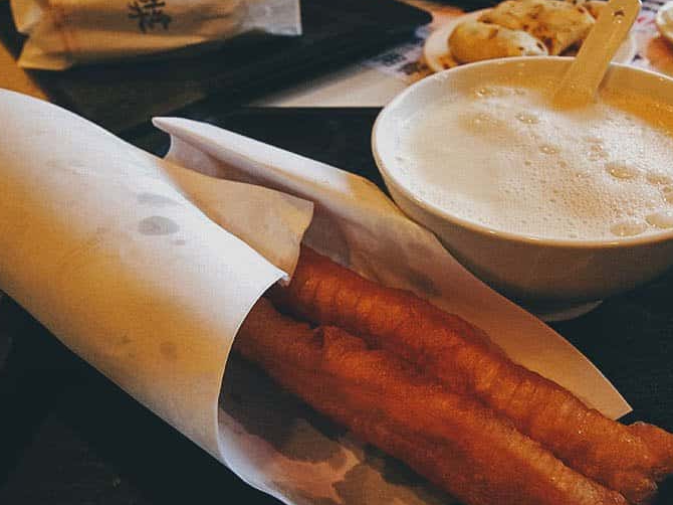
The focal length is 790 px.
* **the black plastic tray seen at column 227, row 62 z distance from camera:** 51.9 centimetres
